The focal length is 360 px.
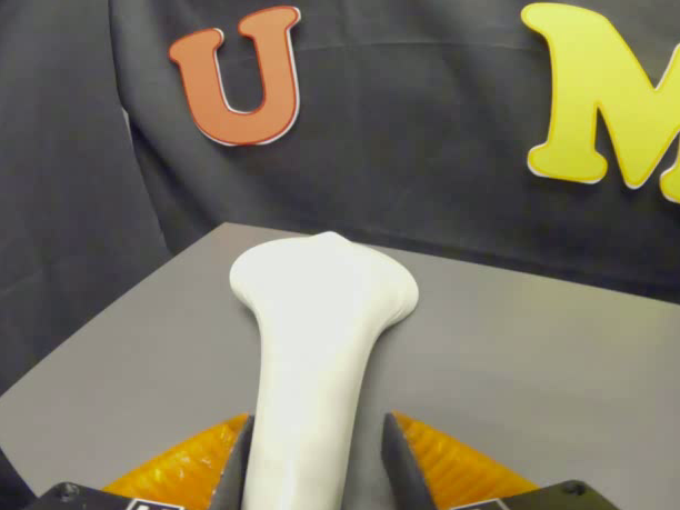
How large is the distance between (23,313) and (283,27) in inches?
29.70

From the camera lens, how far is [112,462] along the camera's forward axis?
0.376 ft

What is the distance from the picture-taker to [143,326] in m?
0.212

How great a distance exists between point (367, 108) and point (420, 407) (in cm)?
47.8

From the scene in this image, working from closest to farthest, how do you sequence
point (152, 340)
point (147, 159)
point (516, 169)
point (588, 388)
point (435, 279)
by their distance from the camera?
point (588, 388) < point (152, 340) < point (435, 279) < point (516, 169) < point (147, 159)

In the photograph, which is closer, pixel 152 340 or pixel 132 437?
pixel 132 437

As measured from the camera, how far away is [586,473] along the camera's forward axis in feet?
0.346

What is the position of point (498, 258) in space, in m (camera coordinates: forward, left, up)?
(0.555, -0.263, -0.003)

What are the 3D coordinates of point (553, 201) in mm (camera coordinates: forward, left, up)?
(460, -319, 97)

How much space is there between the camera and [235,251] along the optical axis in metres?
0.311

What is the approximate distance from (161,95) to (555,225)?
0.766m

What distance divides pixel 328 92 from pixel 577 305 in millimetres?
472

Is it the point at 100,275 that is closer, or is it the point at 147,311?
the point at 147,311

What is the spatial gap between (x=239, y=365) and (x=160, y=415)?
0.056m

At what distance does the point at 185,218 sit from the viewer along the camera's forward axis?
764 millimetres

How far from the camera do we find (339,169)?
57.9 centimetres

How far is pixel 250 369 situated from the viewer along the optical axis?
0.181 metres

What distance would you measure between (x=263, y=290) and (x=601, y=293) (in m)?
0.256

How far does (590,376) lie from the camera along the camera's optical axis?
162mm

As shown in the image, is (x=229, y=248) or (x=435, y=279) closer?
(x=435, y=279)

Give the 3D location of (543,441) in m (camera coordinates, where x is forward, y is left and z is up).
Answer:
(0.130, -0.102, -0.102)

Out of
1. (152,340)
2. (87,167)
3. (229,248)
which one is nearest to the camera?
(152,340)

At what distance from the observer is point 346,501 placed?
4.40 inches
